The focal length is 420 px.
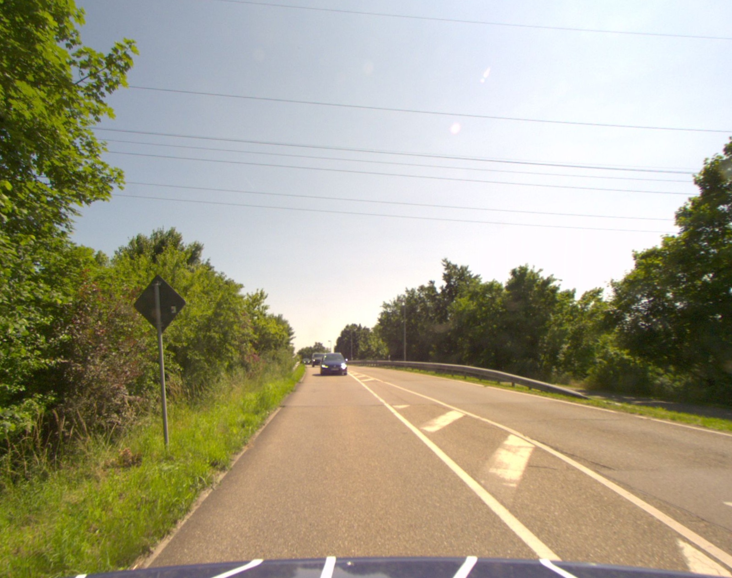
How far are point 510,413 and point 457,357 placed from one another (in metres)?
28.1

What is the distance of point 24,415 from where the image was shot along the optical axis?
488 cm

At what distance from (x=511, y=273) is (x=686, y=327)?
42.4 feet

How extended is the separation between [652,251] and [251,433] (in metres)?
16.9

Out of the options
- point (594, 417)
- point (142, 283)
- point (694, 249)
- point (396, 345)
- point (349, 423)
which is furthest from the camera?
point (396, 345)

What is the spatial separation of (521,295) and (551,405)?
57.1 ft

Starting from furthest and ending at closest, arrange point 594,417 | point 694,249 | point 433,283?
point 433,283, point 694,249, point 594,417

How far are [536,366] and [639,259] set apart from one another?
13.1m

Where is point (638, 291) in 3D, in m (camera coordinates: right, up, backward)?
(12.23, -0.26, -20.12)

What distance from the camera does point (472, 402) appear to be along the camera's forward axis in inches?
512

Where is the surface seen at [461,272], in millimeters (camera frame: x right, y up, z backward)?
(9665, 1412, -44986)

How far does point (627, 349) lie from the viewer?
63.7 feet

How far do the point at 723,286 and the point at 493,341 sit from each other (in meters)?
22.0

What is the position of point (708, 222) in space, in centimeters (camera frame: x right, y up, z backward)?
(1174, 214, -1596)

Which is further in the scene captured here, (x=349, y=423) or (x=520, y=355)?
(x=520, y=355)

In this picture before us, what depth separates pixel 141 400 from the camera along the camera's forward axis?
27.2ft

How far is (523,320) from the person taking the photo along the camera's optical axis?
1059 inches

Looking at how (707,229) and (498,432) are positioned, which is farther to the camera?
(707,229)

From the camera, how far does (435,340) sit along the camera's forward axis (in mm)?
44103

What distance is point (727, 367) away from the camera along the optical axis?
17363mm

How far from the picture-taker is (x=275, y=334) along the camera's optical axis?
30362 mm

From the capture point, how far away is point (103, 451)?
19.9 feet

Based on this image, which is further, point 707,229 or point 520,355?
point 520,355
